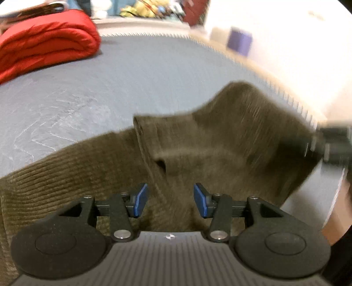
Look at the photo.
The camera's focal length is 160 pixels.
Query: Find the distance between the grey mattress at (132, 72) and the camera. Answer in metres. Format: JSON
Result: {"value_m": 0.486}
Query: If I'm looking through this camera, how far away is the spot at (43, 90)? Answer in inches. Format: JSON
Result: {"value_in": 14.4}
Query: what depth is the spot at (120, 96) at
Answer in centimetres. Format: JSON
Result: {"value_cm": 37.7}
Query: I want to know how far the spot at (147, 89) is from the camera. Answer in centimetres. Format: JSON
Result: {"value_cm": 42.0}
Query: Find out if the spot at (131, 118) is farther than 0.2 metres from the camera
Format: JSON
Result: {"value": true}
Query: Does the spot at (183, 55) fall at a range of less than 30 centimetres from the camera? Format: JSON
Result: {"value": false}
